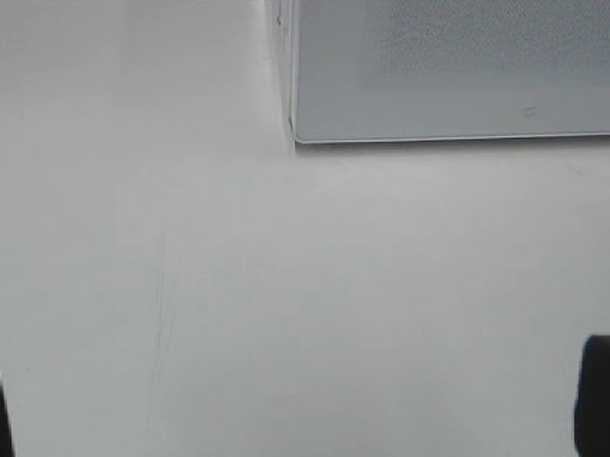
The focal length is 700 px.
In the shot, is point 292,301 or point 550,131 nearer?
point 292,301

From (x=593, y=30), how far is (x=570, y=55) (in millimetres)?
21

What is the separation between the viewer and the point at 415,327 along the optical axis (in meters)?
0.45

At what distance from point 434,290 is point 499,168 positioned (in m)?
0.13

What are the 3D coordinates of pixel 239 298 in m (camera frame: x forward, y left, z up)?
(0.457, 0.042, -0.045)

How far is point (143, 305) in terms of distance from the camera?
45.2 centimetres

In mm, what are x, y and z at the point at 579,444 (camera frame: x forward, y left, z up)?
(124, -47, -37)

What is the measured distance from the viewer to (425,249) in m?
0.49

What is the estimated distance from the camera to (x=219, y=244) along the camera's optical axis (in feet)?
1.60

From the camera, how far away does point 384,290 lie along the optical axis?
465mm

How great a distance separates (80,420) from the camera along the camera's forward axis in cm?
39.9

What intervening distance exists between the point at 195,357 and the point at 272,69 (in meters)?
0.29

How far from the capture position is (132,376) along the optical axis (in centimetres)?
41.9

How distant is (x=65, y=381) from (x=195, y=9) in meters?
0.40

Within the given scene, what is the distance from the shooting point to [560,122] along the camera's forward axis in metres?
0.54

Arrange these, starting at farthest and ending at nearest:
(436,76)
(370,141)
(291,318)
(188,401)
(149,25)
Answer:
(149,25)
(370,141)
(436,76)
(291,318)
(188,401)

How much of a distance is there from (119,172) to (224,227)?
0.322 feet

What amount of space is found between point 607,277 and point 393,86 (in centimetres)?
19.3

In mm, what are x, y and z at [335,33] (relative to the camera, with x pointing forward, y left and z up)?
(453, -20, 125)

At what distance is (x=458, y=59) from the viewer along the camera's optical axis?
484 mm

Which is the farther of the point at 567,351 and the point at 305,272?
the point at 305,272

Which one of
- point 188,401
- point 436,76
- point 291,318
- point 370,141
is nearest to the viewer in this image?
point 188,401

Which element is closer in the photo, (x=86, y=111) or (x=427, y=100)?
(x=427, y=100)
